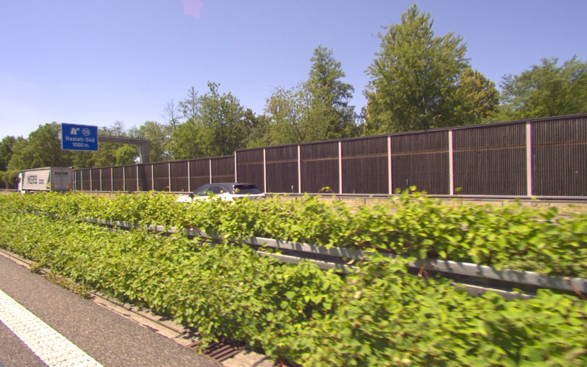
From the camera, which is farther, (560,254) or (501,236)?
(501,236)

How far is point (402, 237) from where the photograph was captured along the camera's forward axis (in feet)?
12.4

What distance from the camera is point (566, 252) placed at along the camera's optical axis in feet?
9.80

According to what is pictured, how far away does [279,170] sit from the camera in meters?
31.8

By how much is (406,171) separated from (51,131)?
79.8 metres

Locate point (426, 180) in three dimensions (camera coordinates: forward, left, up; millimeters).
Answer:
(23885, -8593, 208)

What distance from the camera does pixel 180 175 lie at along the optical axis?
41.6 m

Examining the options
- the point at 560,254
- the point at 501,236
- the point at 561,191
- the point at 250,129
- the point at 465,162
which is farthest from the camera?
the point at 250,129

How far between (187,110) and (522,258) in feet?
253

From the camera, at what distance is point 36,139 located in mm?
76749

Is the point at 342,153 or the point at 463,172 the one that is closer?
the point at 463,172

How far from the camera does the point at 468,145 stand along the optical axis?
2222 centimetres

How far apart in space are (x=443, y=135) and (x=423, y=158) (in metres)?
1.86

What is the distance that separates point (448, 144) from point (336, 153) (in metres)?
8.16

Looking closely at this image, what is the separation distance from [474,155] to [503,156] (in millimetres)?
1511

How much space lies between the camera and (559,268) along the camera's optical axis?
2.89m

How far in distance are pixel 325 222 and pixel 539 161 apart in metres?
20.2

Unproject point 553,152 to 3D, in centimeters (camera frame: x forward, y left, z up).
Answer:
(1968, -1367, 161)

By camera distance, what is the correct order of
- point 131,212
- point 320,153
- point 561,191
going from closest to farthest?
point 131,212 → point 561,191 → point 320,153

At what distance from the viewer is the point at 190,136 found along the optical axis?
43.7 metres

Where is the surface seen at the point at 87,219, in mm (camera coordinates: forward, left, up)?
(8438, 4911, -823)

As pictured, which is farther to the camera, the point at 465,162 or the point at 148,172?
the point at 148,172

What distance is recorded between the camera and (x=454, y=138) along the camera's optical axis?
74.5 feet
